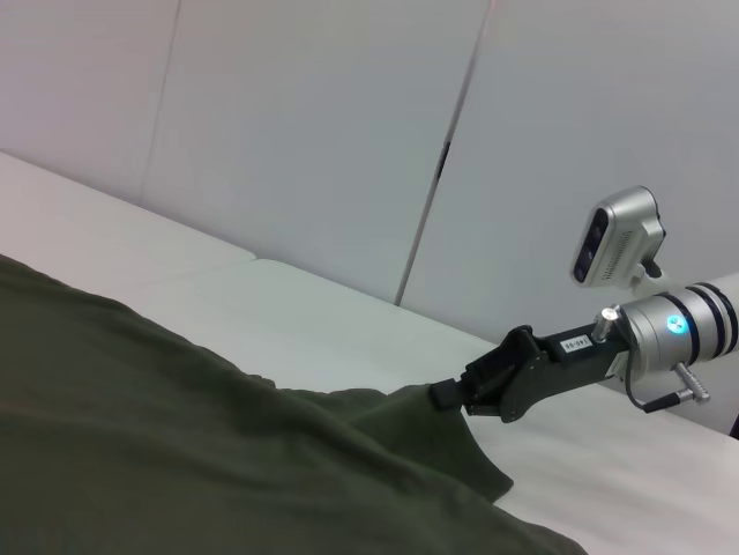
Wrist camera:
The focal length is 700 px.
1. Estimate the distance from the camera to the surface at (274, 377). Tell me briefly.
That's 55 cm.
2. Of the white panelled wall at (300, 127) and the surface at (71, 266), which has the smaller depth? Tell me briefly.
Looks like the surface at (71, 266).
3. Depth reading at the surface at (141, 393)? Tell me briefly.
About 45 cm from the camera.
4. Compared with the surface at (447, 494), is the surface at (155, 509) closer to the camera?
Yes.
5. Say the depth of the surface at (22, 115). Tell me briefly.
Roughly 99 cm.
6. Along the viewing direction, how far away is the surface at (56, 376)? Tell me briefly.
About 44 cm from the camera.
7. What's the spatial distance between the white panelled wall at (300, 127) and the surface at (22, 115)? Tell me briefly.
~42 cm
